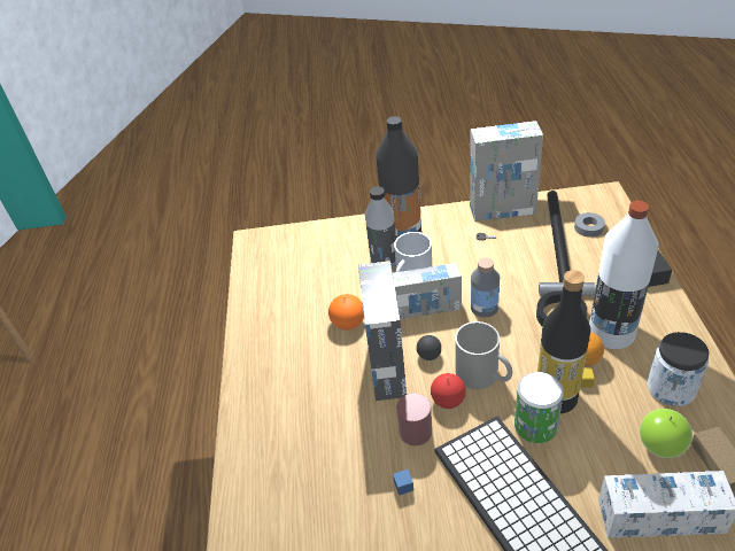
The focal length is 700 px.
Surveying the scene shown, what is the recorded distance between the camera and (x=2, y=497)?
87.43 inches

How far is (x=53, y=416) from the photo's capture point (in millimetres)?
2439

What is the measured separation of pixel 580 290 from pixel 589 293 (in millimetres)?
380

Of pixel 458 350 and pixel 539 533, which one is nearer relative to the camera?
pixel 539 533

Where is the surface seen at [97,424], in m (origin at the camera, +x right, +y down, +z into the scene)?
(-0.927, 0.510, 2.396)

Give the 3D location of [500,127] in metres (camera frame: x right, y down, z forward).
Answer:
(0.290, -0.323, 1.527)

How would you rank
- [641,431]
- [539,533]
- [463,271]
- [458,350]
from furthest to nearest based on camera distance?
1. [463,271]
2. [458,350]
3. [641,431]
4. [539,533]

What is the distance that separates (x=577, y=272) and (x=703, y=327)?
44.6 centimetres

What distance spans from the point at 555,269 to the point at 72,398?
1.811m

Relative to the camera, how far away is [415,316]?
4.720 feet

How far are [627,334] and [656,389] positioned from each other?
122mm

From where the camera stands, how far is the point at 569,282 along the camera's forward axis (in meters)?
1.054

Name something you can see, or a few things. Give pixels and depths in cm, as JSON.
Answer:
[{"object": "box", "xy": [383, 330], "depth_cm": 116.4}, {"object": "mug", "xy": [411, 247], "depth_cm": 152.7}]

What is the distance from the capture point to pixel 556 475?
1.153m

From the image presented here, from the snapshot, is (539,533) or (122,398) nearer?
(539,533)

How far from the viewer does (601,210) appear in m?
1.629

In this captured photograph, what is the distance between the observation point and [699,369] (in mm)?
1163

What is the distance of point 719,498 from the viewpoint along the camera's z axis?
1.021 m
